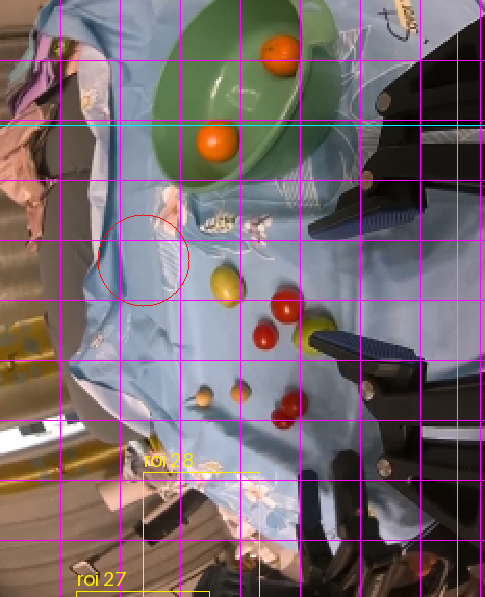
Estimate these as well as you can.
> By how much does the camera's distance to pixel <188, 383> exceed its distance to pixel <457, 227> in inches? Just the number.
11.6
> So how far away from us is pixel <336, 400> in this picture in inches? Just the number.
9.4
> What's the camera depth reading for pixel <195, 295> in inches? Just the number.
14.7
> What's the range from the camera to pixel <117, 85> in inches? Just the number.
14.8
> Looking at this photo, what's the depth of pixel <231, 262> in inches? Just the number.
12.3
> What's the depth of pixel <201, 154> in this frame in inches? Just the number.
10.0
